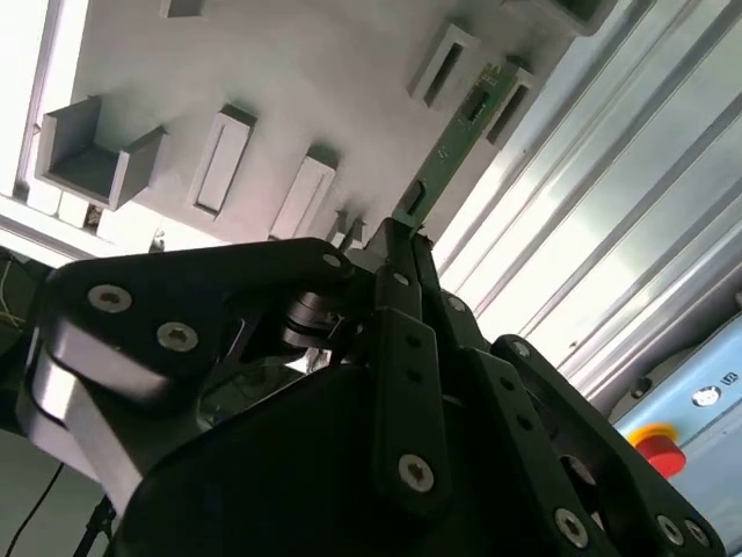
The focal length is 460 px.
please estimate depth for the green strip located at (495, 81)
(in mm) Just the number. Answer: 154
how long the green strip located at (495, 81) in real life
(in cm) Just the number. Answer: 6.1
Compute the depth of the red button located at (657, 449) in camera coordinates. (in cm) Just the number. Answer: 30.2
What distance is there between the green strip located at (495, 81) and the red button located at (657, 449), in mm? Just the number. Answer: 277
